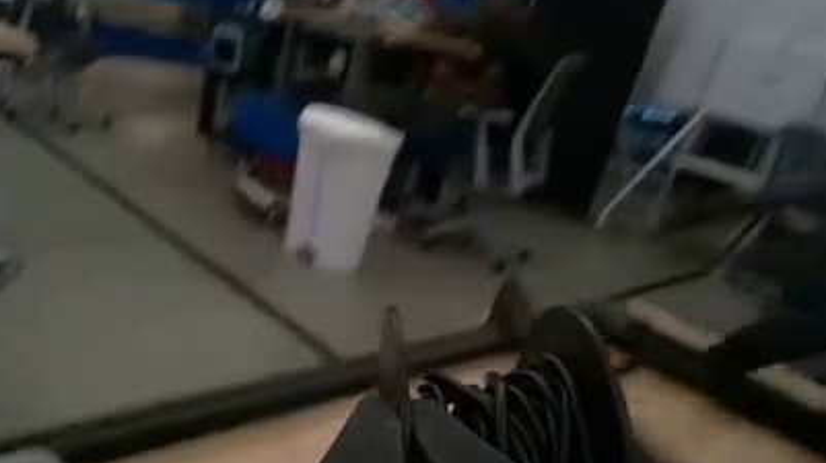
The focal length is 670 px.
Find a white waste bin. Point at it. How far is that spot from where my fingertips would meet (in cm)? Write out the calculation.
Where the fingertips would meet: at (412, 432), depth ≈ 11.0 cm
White waste bin: at (349, 143), depth ≈ 273.6 cm
Forward = object depth - fingertip depth = 273.6 - 11.0 = 262.6 cm
Right of the fingertips ≈ -1.5 cm
Down from the fingertips ≈ -73.0 cm
Straight-line distance = √(forward² + right² + down²) = √(262.6² + (-1.5)² + (-73.0)²) = 272.6 cm
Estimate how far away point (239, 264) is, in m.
2.818
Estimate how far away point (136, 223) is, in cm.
297.6
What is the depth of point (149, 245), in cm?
278.2
